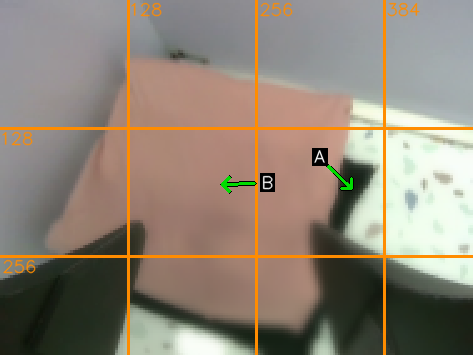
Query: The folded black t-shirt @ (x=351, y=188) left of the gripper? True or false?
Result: false
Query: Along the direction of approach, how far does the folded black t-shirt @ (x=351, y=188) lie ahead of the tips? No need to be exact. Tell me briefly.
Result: Approx. 4 inches.
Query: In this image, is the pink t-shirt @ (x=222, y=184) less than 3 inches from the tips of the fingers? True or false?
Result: false
